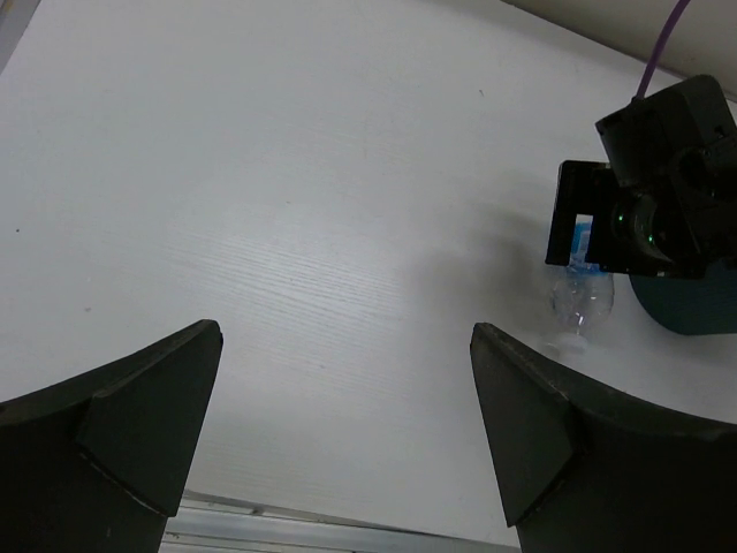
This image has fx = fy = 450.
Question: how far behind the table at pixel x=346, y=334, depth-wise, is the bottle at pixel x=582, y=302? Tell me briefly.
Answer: Around 8.0 centimetres deeper.

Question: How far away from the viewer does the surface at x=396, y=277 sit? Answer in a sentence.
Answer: It's about 49.4 centimetres away.

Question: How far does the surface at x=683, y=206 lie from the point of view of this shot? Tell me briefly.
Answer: Depth: 28.5 centimetres.

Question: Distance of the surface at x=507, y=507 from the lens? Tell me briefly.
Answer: Approximately 11.4 centimetres.

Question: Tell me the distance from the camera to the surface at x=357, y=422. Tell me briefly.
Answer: Around 44.7 centimetres.

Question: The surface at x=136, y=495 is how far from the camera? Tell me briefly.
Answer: Somewhere near 9.6 centimetres.

